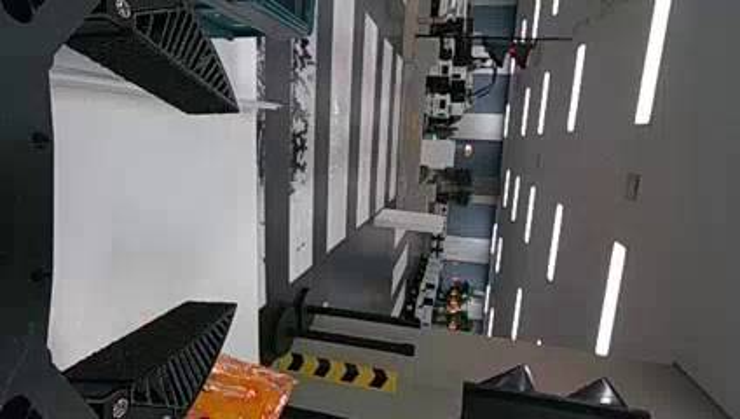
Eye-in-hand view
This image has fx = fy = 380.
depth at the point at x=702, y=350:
240 centimeters.
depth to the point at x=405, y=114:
675 centimeters.
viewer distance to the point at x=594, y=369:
259 centimeters.
